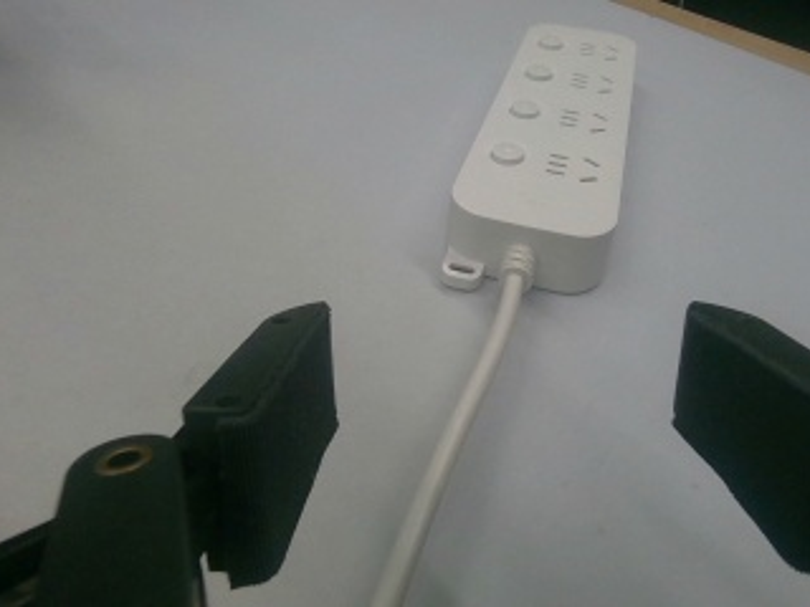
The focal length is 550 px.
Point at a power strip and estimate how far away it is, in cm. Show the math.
Location: (537, 188)
Opposite edges: (472, 151), (622, 174)
Size in the image = √((622 - 472)² + (174 - 151)²) = 152 px
Actual size ≈ 6.5 cm
Distance = focal length · actual size / size in the image = 550 · 6.5 / 152 = 23.5 cm
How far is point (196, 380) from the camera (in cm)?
19.1
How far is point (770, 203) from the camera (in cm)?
28.1
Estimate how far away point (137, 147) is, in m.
0.29
